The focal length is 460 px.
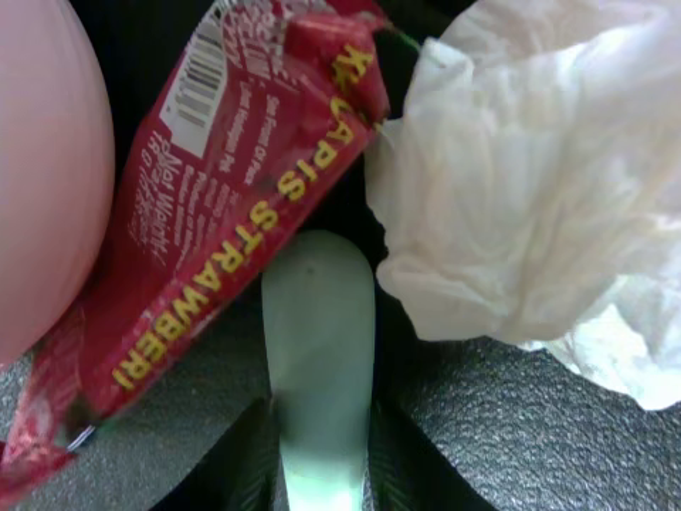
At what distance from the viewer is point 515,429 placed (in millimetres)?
99

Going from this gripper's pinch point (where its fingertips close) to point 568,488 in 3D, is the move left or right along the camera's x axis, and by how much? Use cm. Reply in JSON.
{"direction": "right", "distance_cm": 5.3}

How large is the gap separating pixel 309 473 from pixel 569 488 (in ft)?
0.183

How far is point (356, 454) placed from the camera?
0.320ft

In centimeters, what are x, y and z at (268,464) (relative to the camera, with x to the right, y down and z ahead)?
(-1.3, 3.9, 8.4)

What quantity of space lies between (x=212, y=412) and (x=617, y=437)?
0.287ft

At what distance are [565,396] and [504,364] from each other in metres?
0.014

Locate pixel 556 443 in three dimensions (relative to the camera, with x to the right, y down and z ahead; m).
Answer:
(0.046, 0.040, 0.099)

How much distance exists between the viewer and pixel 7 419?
10.8 centimetres

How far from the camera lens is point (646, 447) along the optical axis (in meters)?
0.098

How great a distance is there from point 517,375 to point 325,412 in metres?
0.041

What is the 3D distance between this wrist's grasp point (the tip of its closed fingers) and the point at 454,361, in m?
0.031

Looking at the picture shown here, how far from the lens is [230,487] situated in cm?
5.9

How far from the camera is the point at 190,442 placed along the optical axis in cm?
10.5

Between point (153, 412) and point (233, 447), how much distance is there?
0.045 m

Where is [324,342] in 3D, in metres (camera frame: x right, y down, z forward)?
(-0.003, 0.017, 0.090)

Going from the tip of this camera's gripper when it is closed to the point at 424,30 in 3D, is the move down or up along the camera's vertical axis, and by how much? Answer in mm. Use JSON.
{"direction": "up", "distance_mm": 79}

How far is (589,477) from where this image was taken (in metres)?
0.100

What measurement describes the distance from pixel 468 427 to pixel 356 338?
3.3cm

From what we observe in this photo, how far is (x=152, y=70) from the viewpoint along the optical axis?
95mm

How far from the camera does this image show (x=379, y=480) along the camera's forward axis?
3.32 inches

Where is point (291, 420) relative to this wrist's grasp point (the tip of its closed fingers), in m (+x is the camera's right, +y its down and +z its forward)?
(-0.006, -0.001, -0.001)
